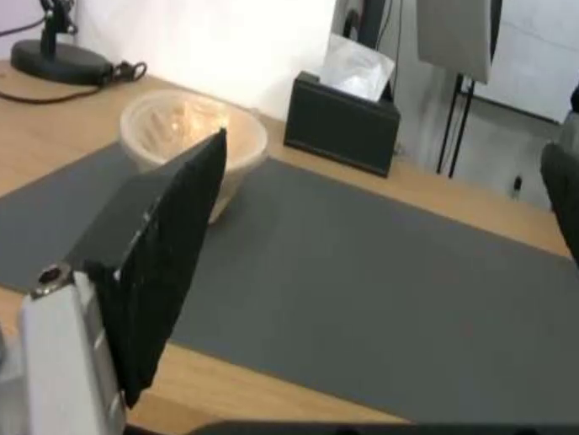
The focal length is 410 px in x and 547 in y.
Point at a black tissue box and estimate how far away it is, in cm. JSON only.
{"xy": [339, 126], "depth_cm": 71.7}
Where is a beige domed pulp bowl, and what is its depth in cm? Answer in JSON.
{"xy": [165, 122], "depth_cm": 47.5}
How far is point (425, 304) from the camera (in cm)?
41.7
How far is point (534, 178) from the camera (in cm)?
296.1
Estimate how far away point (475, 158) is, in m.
2.975
